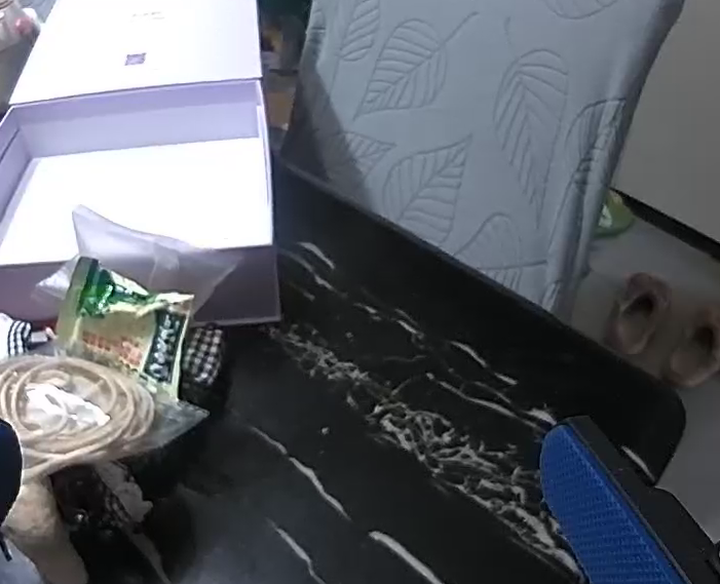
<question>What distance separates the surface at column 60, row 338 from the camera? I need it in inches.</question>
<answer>Roughly 11.5 in</answer>
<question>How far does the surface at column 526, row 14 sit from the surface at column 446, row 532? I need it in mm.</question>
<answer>Roughly 507 mm</answer>
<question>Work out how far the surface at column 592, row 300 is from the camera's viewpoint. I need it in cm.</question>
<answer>Roughly 146.7 cm</answer>
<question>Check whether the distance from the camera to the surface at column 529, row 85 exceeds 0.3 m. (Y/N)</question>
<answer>Y</answer>
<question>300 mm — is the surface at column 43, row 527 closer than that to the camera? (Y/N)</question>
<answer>Y</answer>
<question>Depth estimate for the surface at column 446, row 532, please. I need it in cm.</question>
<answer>Roughly 28.5 cm</answer>
